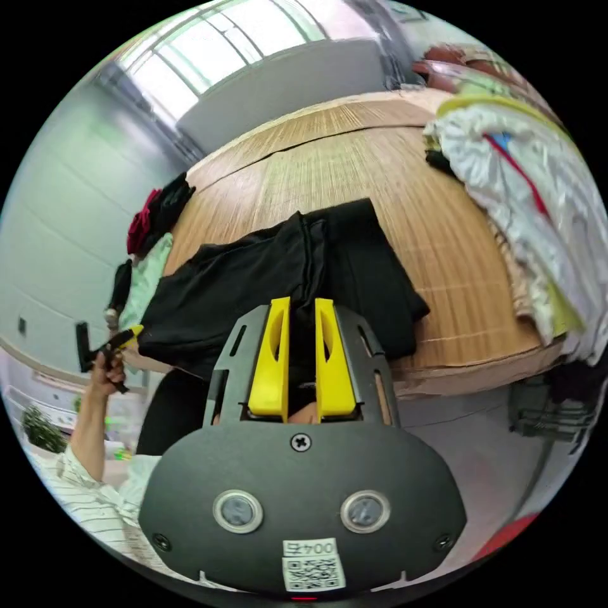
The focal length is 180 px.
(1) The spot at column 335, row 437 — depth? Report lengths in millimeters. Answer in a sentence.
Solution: I'd say 45 mm.
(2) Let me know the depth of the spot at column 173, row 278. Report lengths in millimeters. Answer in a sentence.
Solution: Its depth is about 404 mm.
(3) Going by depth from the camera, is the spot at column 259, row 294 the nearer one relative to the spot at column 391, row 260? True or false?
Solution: false
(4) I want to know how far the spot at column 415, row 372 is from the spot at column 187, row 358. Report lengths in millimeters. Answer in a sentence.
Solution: The distance is about 394 mm.
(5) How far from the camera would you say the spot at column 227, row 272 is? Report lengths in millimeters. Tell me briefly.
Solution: Depth: 337 mm.
